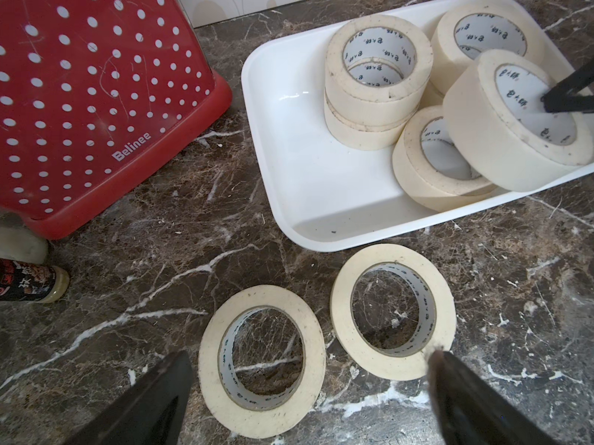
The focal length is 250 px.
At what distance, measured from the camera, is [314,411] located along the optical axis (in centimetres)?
24.2

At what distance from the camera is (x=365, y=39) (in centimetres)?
28.9

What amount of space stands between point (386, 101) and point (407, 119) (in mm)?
48

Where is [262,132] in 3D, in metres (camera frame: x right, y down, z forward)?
(-0.036, -0.090, 0.268)

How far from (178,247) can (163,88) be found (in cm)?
16.4

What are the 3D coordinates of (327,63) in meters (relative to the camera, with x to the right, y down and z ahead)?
(0.034, -0.165, 0.277)

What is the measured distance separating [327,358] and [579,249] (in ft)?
1.009

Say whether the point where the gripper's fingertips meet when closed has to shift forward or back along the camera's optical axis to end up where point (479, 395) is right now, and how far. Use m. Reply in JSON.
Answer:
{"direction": "back", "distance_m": 0.027}

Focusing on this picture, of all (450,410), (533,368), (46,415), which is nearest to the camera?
(450,410)

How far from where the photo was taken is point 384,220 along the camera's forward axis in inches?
11.45

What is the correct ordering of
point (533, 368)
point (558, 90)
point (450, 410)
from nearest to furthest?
point (450, 410), point (558, 90), point (533, 368)

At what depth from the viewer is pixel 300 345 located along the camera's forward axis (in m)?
0.260

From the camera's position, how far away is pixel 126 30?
0.721ft

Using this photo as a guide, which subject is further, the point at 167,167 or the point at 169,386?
the point at 167,167

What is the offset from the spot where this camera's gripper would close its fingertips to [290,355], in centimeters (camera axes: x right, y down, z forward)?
(-1.1, 7.8, 16.3)

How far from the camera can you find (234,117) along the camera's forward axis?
14.04 inches

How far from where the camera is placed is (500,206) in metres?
0.288

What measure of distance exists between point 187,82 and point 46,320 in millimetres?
293

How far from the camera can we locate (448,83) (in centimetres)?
28.0

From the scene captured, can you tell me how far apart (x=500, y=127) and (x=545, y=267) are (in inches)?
7.63

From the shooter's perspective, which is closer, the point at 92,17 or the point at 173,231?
the point at 92,17

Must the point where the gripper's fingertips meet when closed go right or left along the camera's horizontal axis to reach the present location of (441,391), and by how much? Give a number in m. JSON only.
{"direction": "right", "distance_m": 0.045}

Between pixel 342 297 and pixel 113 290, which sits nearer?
pixel 342 297

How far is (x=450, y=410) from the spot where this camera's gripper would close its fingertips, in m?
0.049

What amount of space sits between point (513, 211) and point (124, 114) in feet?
1.449

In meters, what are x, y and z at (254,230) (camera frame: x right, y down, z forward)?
(-0.051, 0.010, 0.303)

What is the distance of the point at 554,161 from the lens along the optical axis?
16.9 centimetres
